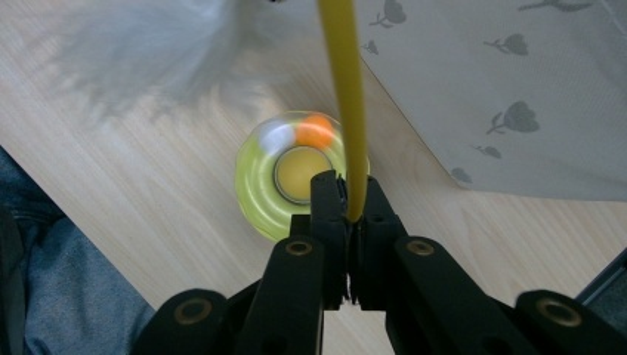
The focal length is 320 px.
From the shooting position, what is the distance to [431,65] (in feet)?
0.668

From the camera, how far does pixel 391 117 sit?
0.932ft

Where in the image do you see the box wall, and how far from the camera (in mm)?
(510,95), 167 mm

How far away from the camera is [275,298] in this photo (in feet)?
0.191

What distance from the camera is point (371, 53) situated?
25.6 centimetres

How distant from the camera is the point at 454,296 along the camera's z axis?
0.057 meters

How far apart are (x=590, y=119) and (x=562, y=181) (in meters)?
0.055

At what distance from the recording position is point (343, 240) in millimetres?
83

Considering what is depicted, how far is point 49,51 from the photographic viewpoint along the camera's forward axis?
249 mm

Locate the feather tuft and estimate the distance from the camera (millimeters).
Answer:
(148, 45), 258 millimeters

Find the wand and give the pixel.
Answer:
(345, 95)

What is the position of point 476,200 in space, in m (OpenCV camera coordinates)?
(0.151, 0.022, 0.296)

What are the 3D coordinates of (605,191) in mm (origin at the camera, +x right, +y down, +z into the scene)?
(152, 8, 166)

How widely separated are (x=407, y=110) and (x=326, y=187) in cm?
18.6

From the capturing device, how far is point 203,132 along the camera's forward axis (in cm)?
26.4

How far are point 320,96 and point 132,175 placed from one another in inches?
6.57

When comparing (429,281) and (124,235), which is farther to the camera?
(124,235)

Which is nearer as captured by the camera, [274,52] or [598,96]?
[598,96]

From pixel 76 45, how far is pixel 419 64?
0.857ft

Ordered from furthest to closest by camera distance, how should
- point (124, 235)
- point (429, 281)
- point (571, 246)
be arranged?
point (571, 246), point (124, 235), point (429, 281)
